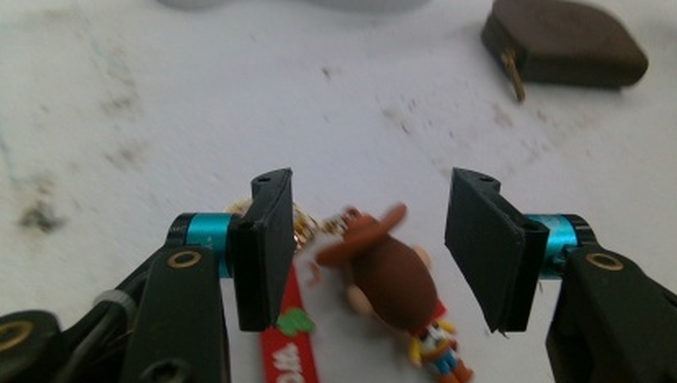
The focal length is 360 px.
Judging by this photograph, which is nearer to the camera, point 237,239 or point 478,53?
point 237,239

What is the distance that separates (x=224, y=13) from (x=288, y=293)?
21.0 centimetres

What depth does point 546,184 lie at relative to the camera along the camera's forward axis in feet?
0.66

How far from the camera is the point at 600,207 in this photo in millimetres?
195

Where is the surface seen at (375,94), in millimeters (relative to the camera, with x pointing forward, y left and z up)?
(224, -23, 61)

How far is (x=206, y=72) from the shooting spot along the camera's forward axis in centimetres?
21.4

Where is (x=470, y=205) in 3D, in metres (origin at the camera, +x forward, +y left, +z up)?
(0.095, -0.035, -0.004)

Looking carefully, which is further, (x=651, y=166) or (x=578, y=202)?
(x=651, y=166)

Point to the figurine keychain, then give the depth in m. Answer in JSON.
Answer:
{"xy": [394, 280], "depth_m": 0.130}

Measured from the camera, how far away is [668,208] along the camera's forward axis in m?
0.20

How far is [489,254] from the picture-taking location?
0.09 m

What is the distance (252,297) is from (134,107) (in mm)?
158

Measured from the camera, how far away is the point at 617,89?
0.27 meters

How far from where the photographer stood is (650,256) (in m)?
0.18

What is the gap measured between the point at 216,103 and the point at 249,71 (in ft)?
0.12

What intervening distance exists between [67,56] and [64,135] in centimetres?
6.4

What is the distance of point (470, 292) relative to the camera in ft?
0.51
